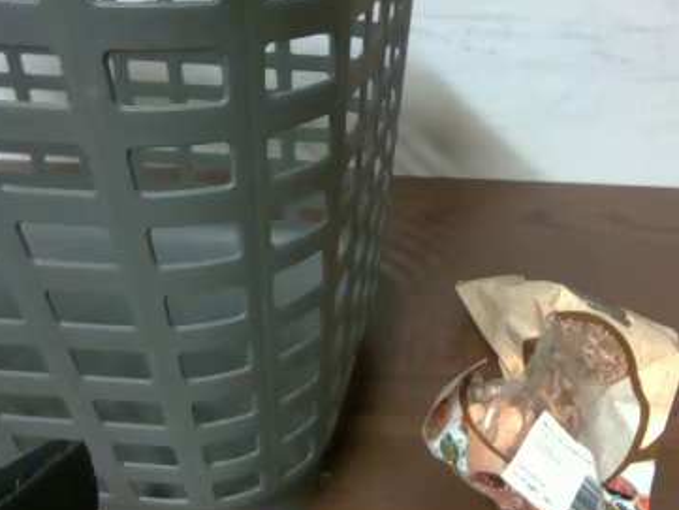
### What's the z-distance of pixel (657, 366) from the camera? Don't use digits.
Three hundred thirty-four millimetres

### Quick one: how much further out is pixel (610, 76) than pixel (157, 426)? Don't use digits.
Three hundred eleven millimetres

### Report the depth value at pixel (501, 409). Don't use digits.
Two hundred seventy-six millimetres

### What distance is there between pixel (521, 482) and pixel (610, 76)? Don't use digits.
Four hundred twenty-nine millimetres

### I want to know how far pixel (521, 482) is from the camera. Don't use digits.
Two hundred fifty-two millimetres

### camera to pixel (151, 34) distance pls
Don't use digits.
One hundred forty-two millimetres

